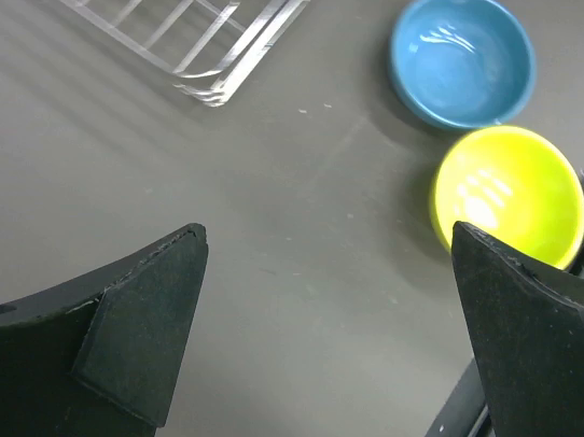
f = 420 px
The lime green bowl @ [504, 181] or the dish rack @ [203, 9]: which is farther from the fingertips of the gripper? the dish rack
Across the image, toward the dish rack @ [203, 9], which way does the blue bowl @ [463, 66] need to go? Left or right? left
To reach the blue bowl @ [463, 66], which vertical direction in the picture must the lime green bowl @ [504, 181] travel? up
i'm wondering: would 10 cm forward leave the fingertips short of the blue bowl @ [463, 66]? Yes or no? yes
